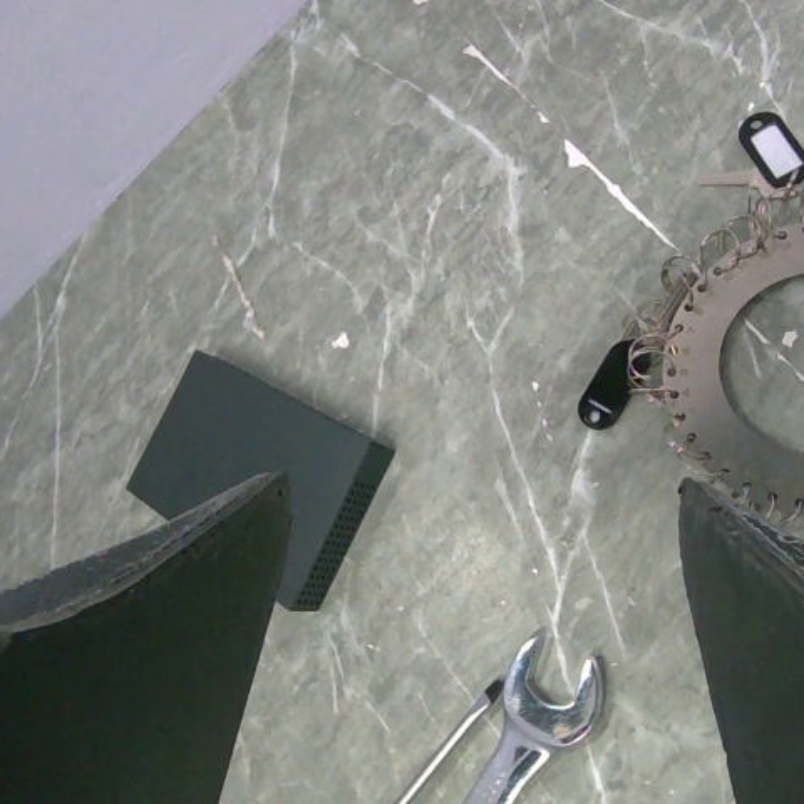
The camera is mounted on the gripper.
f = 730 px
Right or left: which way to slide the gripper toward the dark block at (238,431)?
left
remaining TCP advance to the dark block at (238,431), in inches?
7.0 in
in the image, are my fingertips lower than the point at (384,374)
yes
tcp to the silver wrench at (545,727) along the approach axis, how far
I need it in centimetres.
1.3 cm
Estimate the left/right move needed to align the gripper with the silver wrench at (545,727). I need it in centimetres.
2.2 cm right
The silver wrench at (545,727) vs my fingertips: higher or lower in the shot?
lower
